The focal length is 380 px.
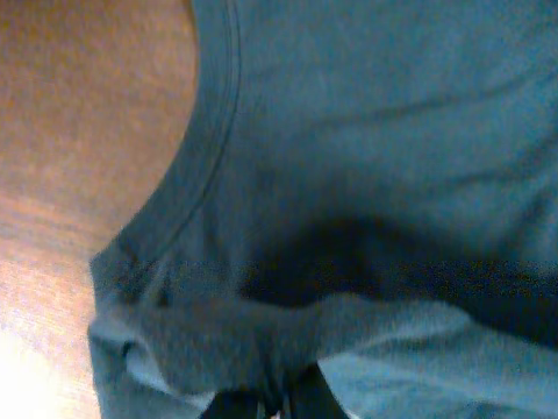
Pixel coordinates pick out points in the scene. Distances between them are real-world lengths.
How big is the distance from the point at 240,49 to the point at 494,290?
0.681 ft

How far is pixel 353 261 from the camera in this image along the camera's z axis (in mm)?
214

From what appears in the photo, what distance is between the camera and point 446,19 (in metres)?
0.237

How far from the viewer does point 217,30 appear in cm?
22.7

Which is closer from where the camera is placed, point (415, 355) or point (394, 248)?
point (415, 355)

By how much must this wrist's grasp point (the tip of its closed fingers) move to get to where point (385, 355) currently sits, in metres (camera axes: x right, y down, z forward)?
(0.056, 0.041, 0.098)

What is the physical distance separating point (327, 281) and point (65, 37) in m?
0.206

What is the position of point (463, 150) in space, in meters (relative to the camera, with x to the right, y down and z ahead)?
(0.112, -0.036, 0.229)

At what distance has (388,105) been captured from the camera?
23.0cm

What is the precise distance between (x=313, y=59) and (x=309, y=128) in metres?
0.044

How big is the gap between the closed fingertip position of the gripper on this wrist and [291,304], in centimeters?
11.4

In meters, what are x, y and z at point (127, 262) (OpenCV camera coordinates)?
(-0.081, 0.028, 0.203)

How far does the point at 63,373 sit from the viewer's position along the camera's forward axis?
19.1 cm

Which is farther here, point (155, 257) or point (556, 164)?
point (556, 164)

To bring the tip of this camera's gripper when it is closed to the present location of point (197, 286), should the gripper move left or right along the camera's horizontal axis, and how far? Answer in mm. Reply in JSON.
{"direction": "left", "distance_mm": 43}

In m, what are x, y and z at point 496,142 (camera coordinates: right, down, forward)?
(0.134, -0.041, 0.231)

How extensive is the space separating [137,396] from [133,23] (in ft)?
0.683

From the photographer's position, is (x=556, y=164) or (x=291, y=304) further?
(x=556, y=164)

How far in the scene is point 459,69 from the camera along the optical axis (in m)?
0.235

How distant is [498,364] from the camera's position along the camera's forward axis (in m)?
0.200

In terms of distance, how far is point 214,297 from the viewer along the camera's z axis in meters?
0.204

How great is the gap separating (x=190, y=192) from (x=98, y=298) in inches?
2.90

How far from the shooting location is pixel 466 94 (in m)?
0.234

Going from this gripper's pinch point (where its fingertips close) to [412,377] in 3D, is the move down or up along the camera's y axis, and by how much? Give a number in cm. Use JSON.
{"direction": "down", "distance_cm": 5.4}

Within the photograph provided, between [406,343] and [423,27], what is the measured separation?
7.50 inches
